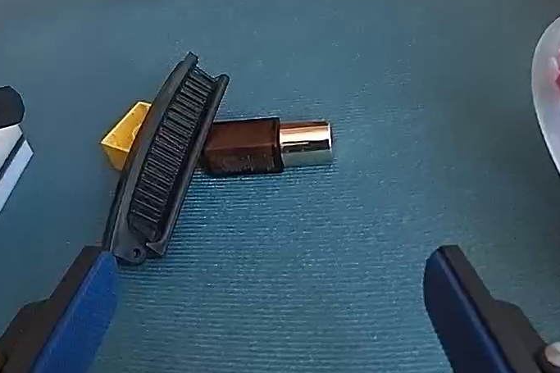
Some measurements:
### A crop window is centered on the black comb. To re-center it on the brown-and-silver tube, which way should it slide, right or left?
right

### From the viewpoint of someone facing the lens, which side is the brown-and-silver tube on when compared to the black comb, left or right?
left

